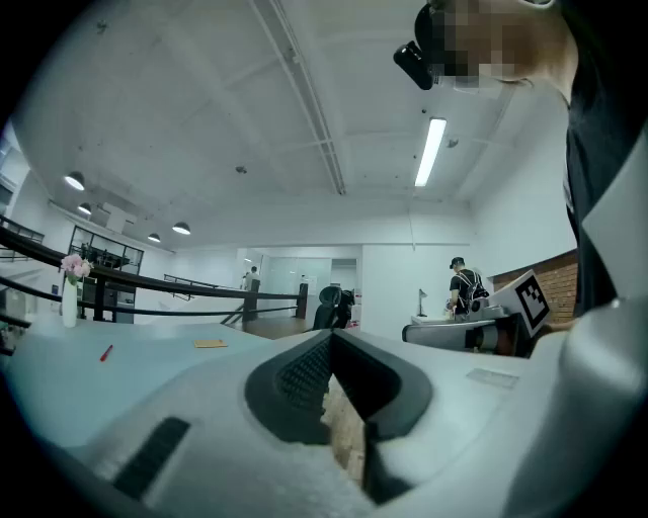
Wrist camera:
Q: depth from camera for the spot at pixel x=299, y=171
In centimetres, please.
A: 318.4
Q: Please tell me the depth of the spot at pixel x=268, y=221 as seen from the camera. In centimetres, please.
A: 397.7
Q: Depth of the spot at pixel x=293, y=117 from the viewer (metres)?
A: 1.961
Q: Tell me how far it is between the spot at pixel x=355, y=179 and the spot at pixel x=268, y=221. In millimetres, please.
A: 2498
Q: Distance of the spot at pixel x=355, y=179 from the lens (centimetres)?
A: 317.6
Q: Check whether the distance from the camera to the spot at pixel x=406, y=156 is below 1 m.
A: No.
